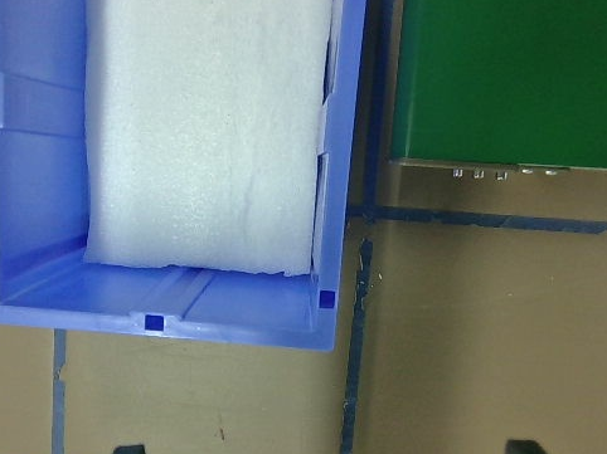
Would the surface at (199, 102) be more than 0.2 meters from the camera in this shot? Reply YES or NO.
YES.

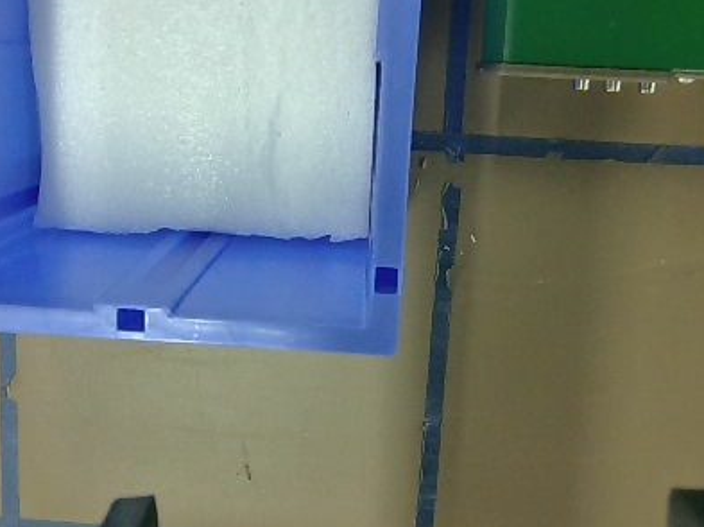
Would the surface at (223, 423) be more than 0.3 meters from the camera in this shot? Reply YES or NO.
YES.

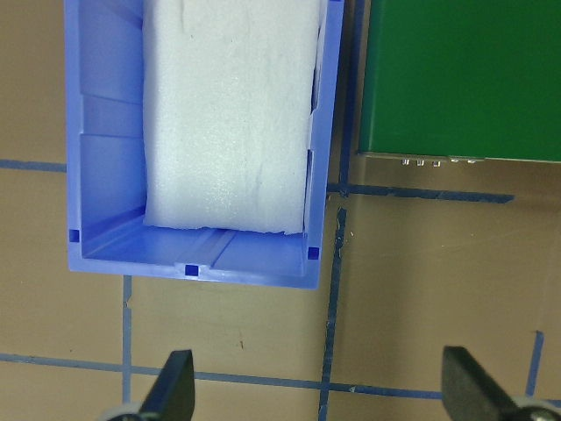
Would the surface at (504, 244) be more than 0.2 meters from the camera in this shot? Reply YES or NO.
YES.

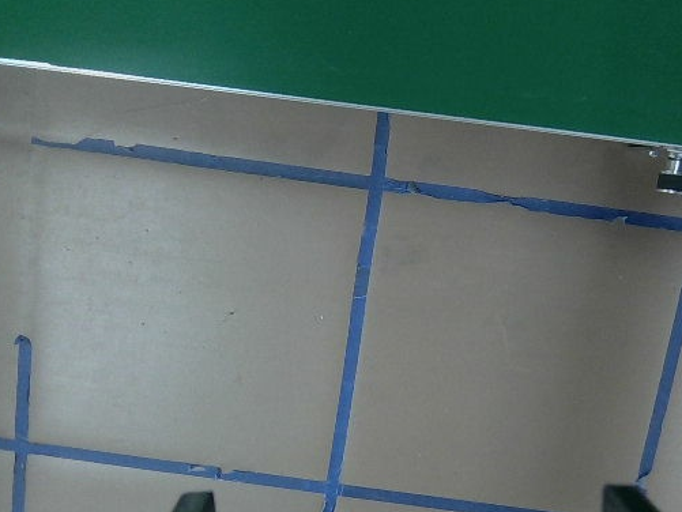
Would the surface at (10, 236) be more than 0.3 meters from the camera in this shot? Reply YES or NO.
YES.

